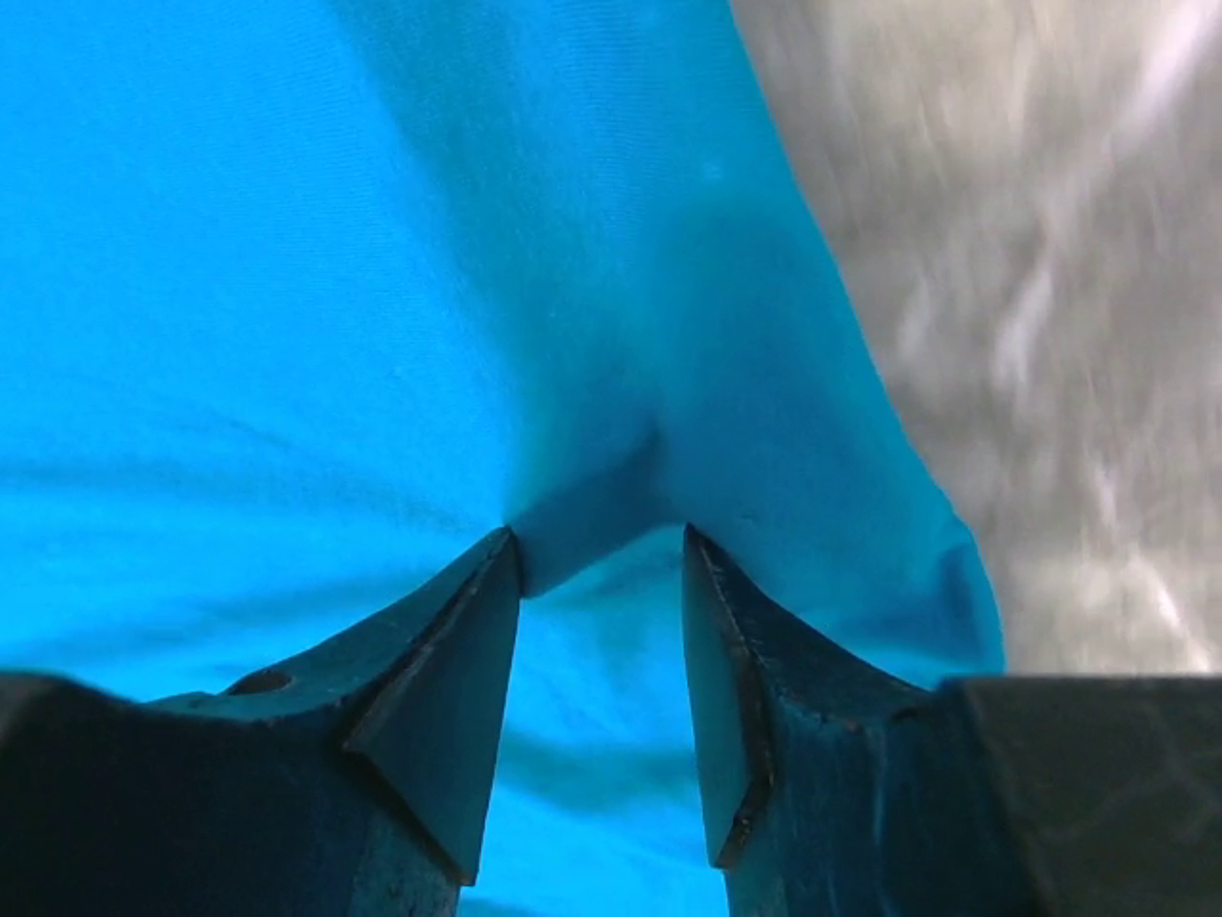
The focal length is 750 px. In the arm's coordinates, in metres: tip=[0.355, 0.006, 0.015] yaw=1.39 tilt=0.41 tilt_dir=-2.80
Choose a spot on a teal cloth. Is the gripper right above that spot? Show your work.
Teal cloth: at (375, 281)
Spot straight below the gripper: (600, 544)
Gap right in the picture: about -0.040 m
Gap up in the picture: about 0.052 m
Picture right, in the arm's axes = (cos(yaw), sin(yaw)) = (cos(1.39), sin(1.39)) = (0.180, 0.984)
Picture up, in the arm's axes = (-sin(yaw), cos(yaw)) = (-0.984, 0.180)
Move = gap right * picture right + gap up * picture up = -0.040 * (0.180, 0.984) + 0.052 * (-0.984, 0.180) = (-0.058, -0.030) m
Goal = tip + move = (0.355, 0.006) + (-0.058, -0.030) = (0.297, -0.024) m
Distance to move = sqrt((-0.058)^2 + (-0.030)^2) = 0.065 m
Lined up (within 0.02 m)? 0.065 >= 0.02, so no
